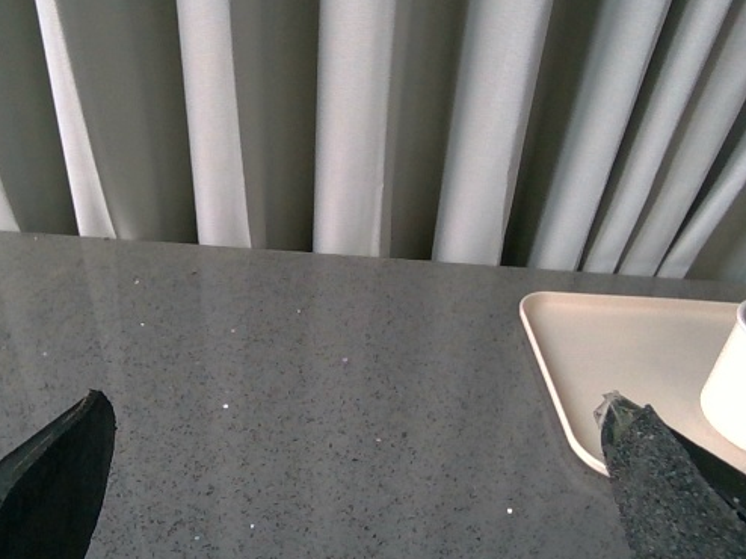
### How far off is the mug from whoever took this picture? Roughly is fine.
16 inches

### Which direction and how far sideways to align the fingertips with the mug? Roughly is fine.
Right: 11 inches

